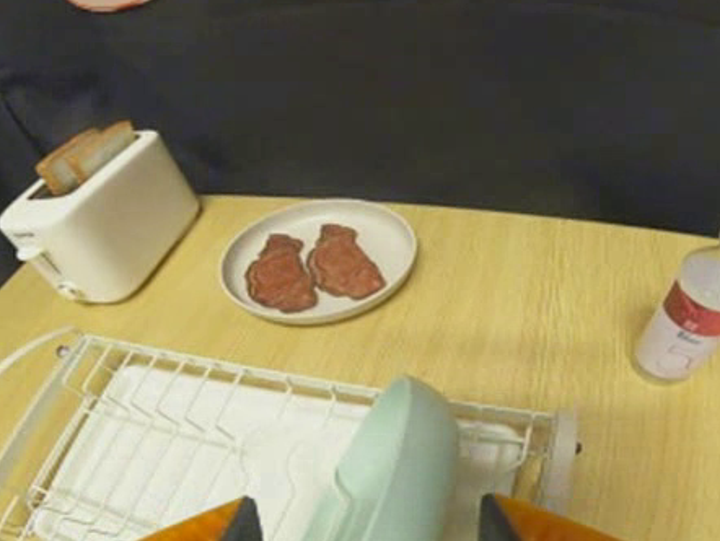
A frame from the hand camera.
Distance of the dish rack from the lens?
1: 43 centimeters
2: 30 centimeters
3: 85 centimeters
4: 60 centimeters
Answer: 1
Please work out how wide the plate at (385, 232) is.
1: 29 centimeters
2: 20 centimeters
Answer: 2
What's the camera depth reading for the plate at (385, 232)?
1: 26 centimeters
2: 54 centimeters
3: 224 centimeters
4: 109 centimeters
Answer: 2
